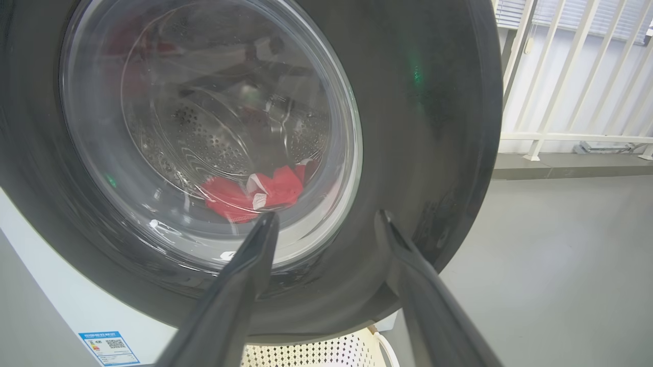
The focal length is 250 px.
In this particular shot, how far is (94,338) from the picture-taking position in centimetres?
41.9

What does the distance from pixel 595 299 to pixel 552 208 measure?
2.073 feet

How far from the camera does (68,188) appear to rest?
0.28m

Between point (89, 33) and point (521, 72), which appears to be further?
point (521, 72)

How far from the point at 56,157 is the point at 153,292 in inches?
7.96

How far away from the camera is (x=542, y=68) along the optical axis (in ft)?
4.54

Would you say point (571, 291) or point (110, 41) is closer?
point (110, 41)

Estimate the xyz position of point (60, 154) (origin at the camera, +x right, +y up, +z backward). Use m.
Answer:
(-0.300, 0.049, -0.264)

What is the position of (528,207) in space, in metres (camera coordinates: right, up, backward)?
(0.984, -0.049, -1.191)

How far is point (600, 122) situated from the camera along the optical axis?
161.2cm

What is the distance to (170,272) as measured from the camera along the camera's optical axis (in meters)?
0.34

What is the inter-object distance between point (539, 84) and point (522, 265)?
1273mm

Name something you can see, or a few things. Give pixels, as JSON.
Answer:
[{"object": "clothes", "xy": [227, 198]}]

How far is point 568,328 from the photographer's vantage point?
617mm

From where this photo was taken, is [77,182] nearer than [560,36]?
Yes

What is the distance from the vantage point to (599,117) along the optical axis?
1.59 metres

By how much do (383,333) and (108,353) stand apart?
0.56m

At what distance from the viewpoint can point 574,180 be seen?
1.52 m
